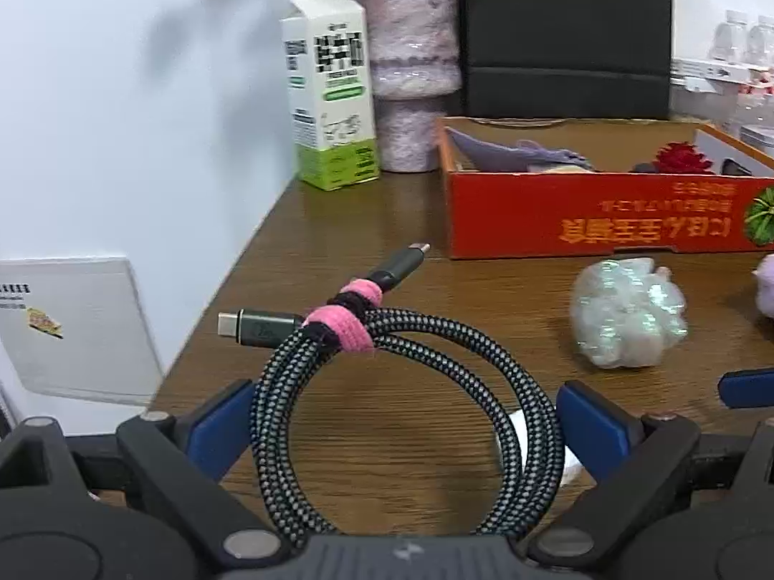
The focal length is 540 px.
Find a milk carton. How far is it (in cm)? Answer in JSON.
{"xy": [323, 29], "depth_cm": 52.2}
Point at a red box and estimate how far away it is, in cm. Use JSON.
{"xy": [498, 214], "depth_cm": 39.6}
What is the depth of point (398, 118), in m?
0.613
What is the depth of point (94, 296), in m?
0.846
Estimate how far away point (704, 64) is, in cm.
56.3
